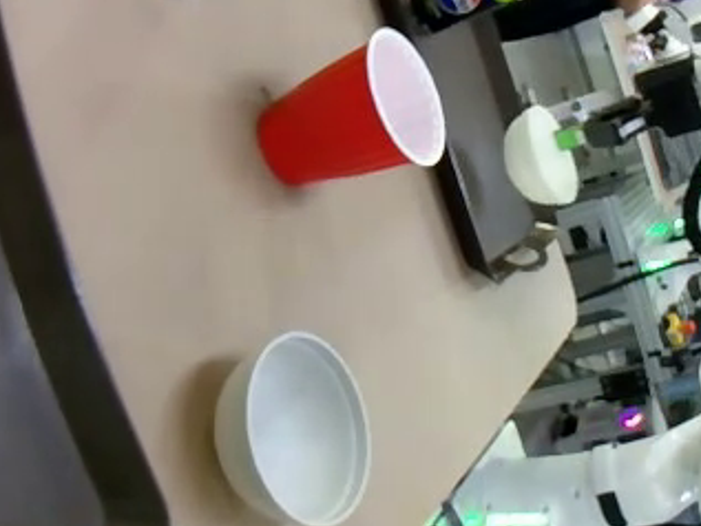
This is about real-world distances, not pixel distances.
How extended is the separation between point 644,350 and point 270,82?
199.4cm

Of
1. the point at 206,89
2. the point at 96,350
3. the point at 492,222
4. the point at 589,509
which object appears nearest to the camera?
the point at 96,350

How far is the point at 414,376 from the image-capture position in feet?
2.108

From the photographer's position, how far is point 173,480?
41.1 cm

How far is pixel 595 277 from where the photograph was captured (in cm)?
231.7

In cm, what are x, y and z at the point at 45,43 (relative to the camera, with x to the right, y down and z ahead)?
(-16.4, -11.4, 39.3)

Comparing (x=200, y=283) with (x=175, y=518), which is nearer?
(x=175, y=518)

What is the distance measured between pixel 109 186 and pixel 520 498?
76.0cm

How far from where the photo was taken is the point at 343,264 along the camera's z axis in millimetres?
592

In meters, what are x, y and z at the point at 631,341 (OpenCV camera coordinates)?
(0.899, 0.255, 2.463)

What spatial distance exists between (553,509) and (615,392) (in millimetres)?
1923

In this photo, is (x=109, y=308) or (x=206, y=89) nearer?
(x=109, y=308)

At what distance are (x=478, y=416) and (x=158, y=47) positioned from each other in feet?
1.447

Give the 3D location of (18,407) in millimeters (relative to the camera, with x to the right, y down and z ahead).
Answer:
(-153, 64, 343)

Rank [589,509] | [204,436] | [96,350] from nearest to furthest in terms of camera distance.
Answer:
[96,350], [204,436], [589,509]

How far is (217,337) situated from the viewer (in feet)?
1.528

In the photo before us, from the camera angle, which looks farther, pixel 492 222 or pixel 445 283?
pixel 492 222

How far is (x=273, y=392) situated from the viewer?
1.610ft

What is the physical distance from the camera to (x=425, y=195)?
0.732m

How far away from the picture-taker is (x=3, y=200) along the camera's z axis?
0.354m

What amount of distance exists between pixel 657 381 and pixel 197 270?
2182 millimetres

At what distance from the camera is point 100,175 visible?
414 millimetres

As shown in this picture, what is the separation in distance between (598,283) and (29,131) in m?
2.157
